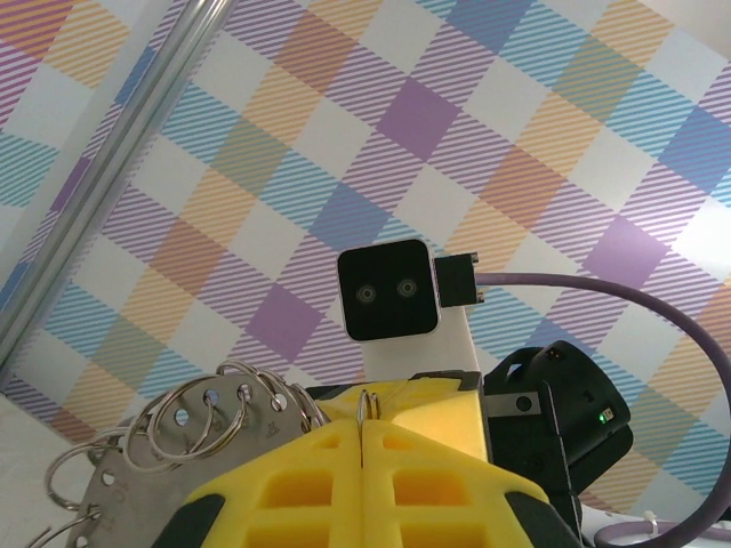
Any idea how far point (546, 53) is from point (719, 239)? Give it in cm.
Answer: 35.1 cm.
What distance is point (318, 321) from the camera at? Give it in cm.
Answer: 66.0 cm.
Find which of point (583, 419) and point (546, 53) lies farther from the camera.
Answer: Point (546, 53).
